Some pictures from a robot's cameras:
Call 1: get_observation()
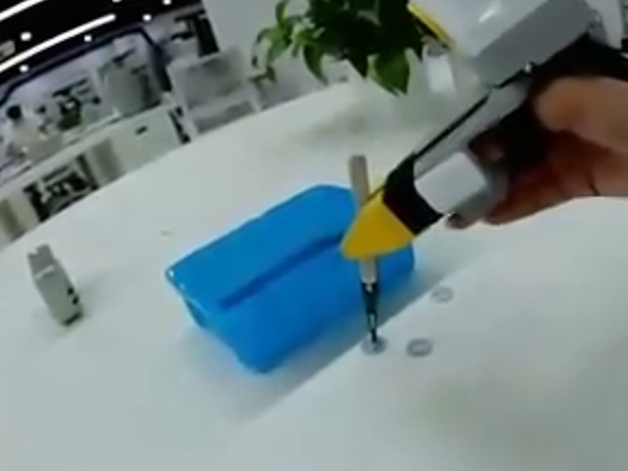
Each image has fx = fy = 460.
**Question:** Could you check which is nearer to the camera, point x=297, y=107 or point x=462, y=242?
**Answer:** point x=462, y=242

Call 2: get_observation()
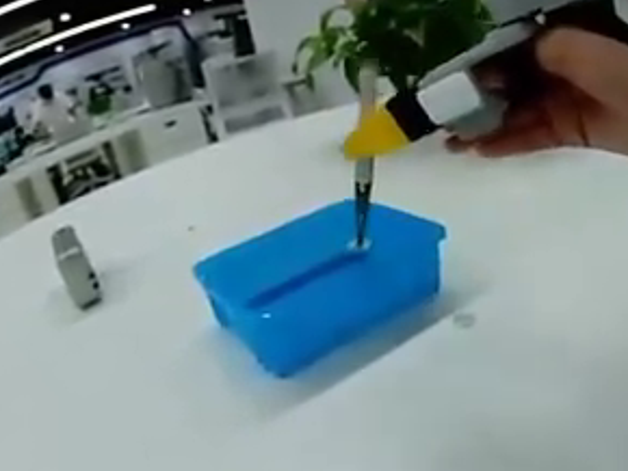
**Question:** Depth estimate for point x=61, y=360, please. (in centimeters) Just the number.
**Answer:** 36.6

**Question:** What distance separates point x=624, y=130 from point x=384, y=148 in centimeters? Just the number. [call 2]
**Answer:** 13.5

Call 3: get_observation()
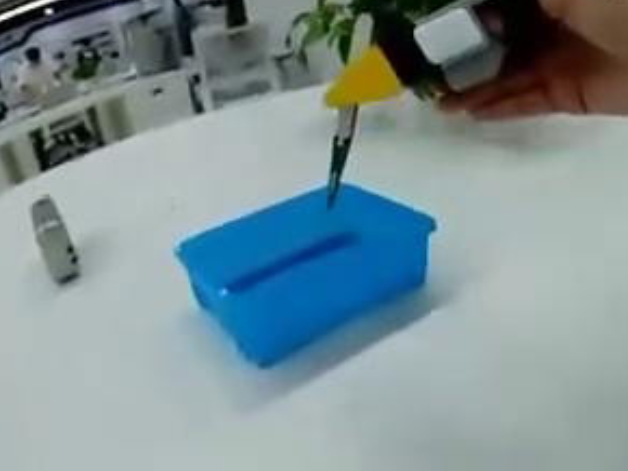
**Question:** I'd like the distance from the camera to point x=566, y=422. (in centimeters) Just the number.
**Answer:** 22.1

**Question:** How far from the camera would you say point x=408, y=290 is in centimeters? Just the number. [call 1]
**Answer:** 33.4

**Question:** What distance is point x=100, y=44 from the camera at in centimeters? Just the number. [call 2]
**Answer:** 476.4

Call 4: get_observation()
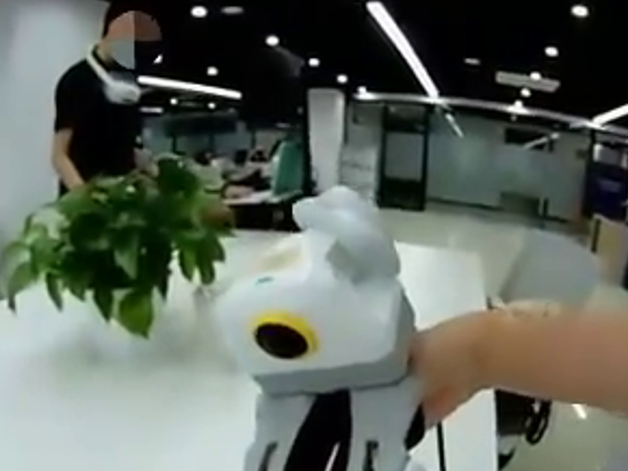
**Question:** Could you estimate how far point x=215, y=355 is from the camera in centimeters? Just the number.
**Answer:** 72.7

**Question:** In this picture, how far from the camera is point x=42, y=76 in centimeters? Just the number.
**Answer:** 251.5

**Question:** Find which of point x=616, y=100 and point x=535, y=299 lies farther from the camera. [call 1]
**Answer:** point x=535, y=299

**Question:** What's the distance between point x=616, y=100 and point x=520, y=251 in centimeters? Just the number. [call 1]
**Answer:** 19.8

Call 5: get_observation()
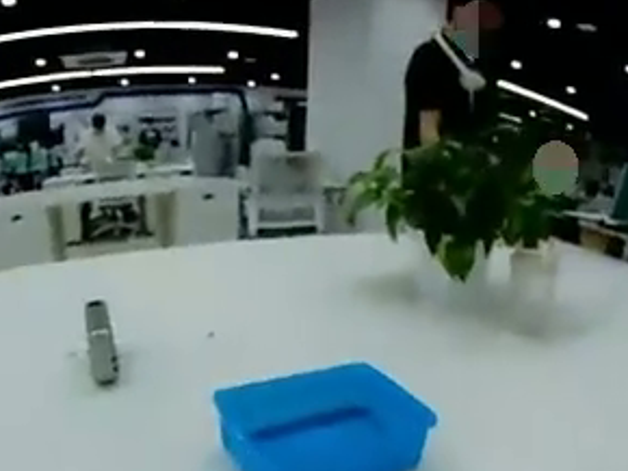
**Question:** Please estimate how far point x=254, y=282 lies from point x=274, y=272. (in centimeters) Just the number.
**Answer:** 6.7

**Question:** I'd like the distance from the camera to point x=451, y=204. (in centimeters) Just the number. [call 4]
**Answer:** 572.7

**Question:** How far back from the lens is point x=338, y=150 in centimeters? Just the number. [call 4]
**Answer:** 596.4

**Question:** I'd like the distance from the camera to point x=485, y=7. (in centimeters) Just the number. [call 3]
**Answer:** 19.1

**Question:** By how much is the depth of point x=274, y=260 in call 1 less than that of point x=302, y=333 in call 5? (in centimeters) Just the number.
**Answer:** 24.6

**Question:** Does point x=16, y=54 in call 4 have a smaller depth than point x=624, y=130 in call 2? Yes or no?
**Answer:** No

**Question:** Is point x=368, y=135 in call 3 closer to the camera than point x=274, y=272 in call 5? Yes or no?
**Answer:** Yes

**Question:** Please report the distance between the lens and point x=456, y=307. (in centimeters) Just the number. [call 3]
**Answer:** 32.5

